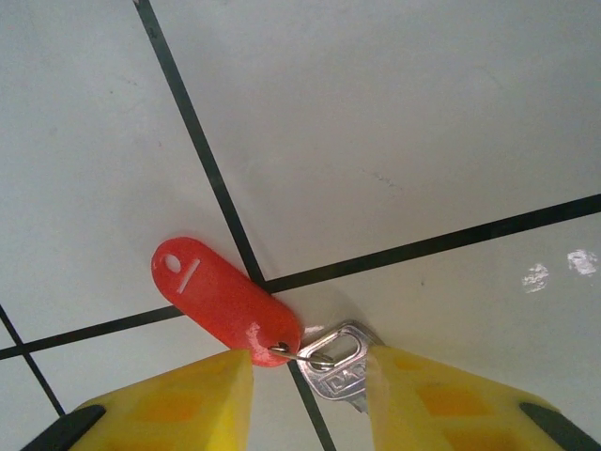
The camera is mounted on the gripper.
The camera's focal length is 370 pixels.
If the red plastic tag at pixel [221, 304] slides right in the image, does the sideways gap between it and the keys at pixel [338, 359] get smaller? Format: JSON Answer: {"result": "yes"}
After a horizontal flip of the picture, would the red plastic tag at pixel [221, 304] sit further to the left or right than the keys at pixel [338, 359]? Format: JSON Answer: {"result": "right"}
